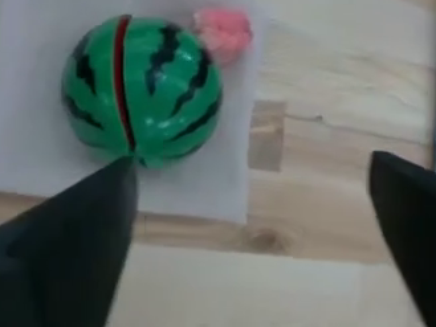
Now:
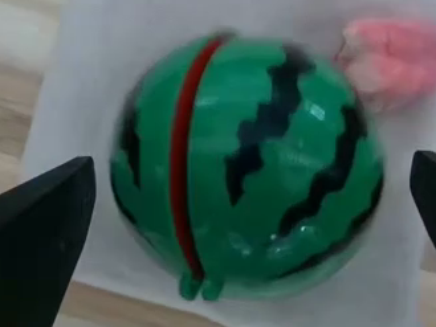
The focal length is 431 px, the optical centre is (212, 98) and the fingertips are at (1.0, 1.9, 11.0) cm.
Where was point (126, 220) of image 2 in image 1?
[79, 122]
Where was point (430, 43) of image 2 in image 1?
[241, 22]
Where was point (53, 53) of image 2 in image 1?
out of view
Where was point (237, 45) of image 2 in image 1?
[137, 20]
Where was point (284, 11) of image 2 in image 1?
[153, 5]
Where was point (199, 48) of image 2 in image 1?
[115, 21]
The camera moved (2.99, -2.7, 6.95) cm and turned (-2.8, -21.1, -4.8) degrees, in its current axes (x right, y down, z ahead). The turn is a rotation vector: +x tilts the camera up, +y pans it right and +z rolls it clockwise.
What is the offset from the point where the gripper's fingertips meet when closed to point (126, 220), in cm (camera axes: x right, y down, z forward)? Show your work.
Same point in image 1: (79, 122)
Lens distortion: small
Without the rotation = (79, 122) rotated by (2.8, 21.1, 4.8) degrees = (241, 96)
Shift in y = 96 - 220 = -124 px
Pixels from centre = 96 - 98 = -2 px
Depth = (focal length * move down - pixels from centre * move ahead) / shift = (431 * (-2.7) - (-2) * 6.95) / (-124) = (-1163.7 - (-13.9)) / (-124) = -1149.8 / (-124) = 9.3 cm
Right of the camera = (x - centre x) * depth / focal length = (126 - 212) * 9.3 / 431 = -1.9 cm
Down from the camera = (y - centre y) * depth / focal length = (220 - 98) * 9.3 / 431 = 2.6 cm
Offset = (right, down, depth) - fingertips = (-1.9, 2.6, 9.3) - (1.0, 1.9, 11.0) = (-2.9, 0.7, -1.7) cm
Between the fingers? maybe
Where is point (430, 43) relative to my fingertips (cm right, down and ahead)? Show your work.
Same point in image 1: (241, 22)
Lens distortion: small
Without the rotation = (241, 22) rotated by (2.8, 21.1, 4.8) degrees = (422, 1)
Shift in y = 1 - 43 = -42 px
Pixels from centre = 1 - 98 = -97 px
Depth = (focal length * move down - pixels from centre * move ahead) / shift = (431 * (-2.7) - (-97) * 6.95) / (-42) = (-1163.7 - (-674.15)) / (-42) = -489.55 / (-42) = 11.7 cm
Right of the camera = (x - centre x) * depth / focal length = (430 - 212) * 11.7 / 431 = 5.9 cm
Down from the camera = (y - centre y) * depth / focal length = (43 - 98) * 11.7 / 431 = -1.5 cm
Offset = (right, down, depth) - fingertips = (5.9, -1.5, 11.7) - (1.0, 1.9, 11.0) = (4.9, -3.4, 0.7) cm
Between the fingers? no
